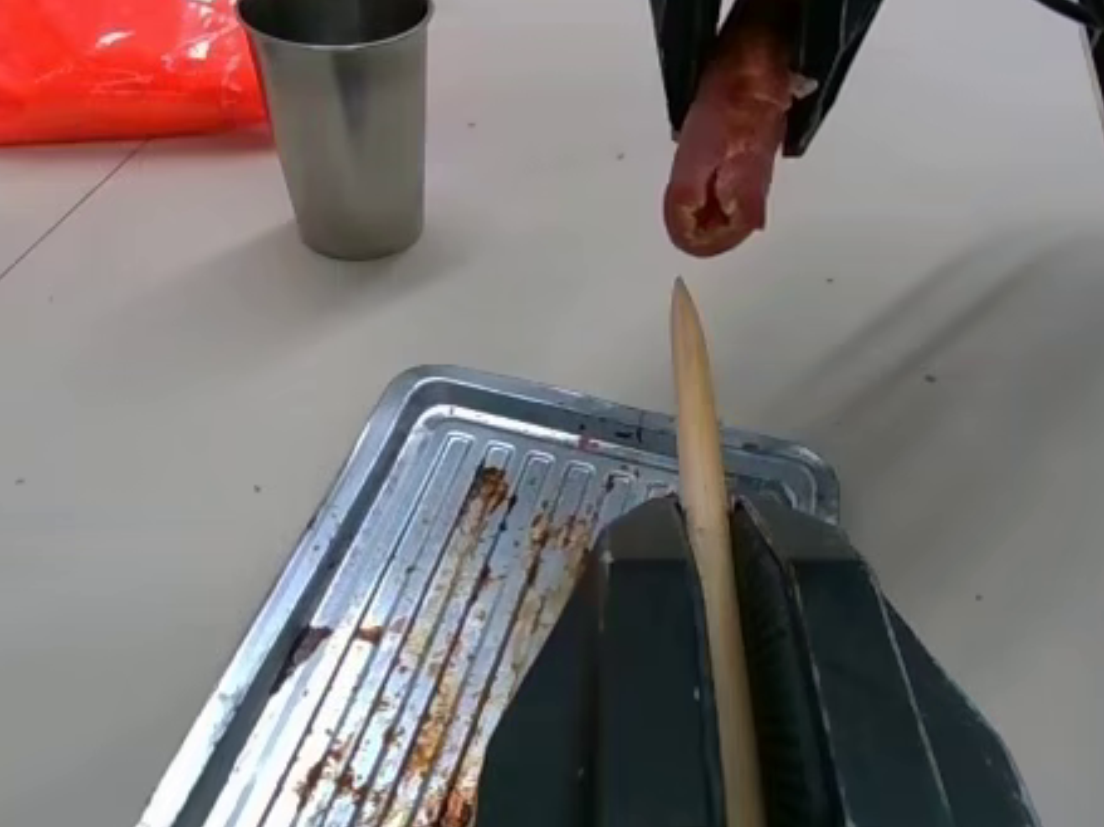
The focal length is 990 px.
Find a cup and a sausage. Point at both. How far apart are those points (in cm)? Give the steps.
Cup: at (333, 136), depth ≈ 31.8 cm
Sausage: at (743, 152), depth ≈ 14.1 cm
Offset in the image plane ≈ 12.9 cm
Depth offset = 31.8 - 14.1 = 17.7 cm
Straight-line distance = √(offset in the image plane² + depth offset²) = √(12.9² + 17.7²) = 21.9 cm
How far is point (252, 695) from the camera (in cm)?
23.1
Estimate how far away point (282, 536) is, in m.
0.272
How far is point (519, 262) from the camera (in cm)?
36.8
